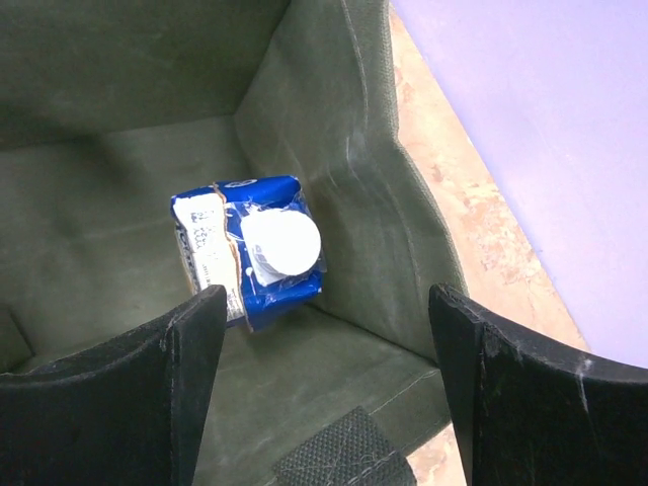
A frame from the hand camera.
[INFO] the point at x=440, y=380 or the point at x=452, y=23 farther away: The point at x=452, y=23.
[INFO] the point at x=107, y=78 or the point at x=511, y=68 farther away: The point at x=511, y=68.
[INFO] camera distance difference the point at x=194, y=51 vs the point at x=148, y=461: 16.9 cm.
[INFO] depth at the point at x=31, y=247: 33.9 cm.
